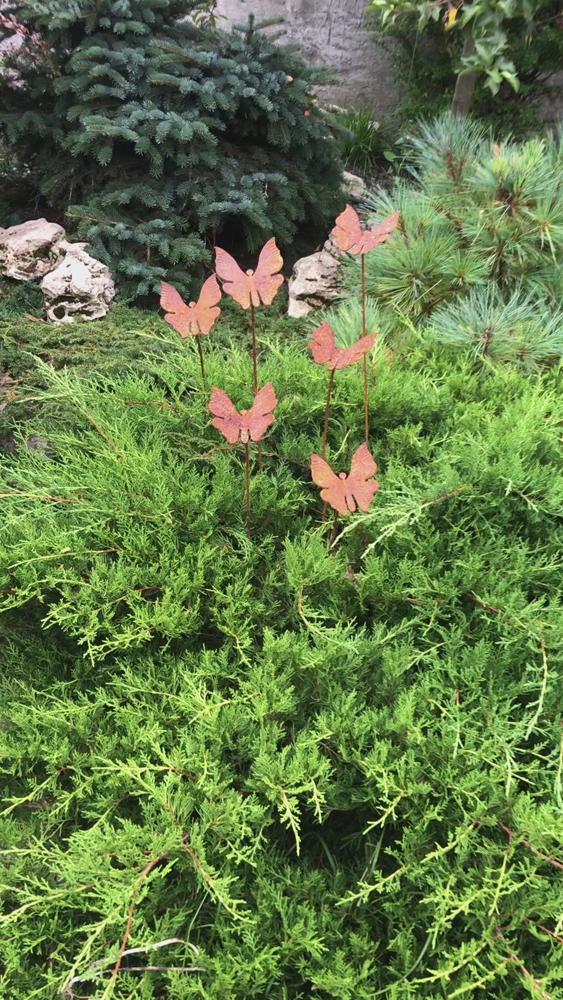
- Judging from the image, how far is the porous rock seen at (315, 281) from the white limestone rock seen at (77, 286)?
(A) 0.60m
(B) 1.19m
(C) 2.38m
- A
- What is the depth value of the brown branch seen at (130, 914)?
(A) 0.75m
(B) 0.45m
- A
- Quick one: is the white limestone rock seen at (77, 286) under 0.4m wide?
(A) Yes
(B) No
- A
